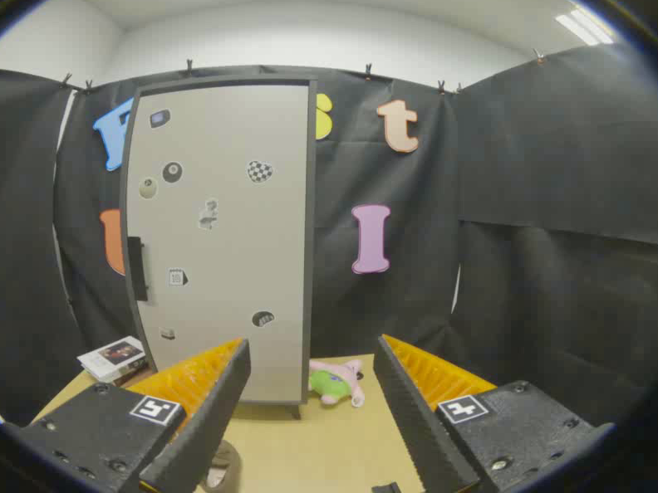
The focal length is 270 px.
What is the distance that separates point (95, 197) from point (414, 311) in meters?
1.626

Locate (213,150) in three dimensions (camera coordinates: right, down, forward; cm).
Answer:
(-18.2, -17.7, 38.2)

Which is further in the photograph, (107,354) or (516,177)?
(516,177)

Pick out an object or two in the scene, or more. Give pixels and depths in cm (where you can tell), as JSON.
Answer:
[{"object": "table", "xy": [307, 449]}, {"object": "small white box", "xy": [113, 358], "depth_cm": 56.1}, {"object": "dark handle", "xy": [137, 268]}, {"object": "tall grey shoe cabinet", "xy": [219, 243]}]

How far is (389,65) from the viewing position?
1.075 m

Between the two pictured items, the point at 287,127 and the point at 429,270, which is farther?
the point at 429,270

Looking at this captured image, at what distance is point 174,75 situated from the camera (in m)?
0.898

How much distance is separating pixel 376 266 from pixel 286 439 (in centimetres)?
86.1

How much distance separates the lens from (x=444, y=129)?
108.5 centimetres

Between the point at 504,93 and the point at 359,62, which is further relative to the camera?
the point at 359,62

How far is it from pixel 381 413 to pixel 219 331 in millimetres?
533

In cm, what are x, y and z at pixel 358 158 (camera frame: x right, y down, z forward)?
(12.9, -42.4, 108.5)

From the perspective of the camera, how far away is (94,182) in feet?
2.829

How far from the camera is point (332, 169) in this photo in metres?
1.077

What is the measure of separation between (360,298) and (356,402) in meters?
0.598

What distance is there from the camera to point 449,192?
1131 millimetres

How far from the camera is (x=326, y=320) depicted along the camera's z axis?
3.932 ft

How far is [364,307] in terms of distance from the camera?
48.08 inches
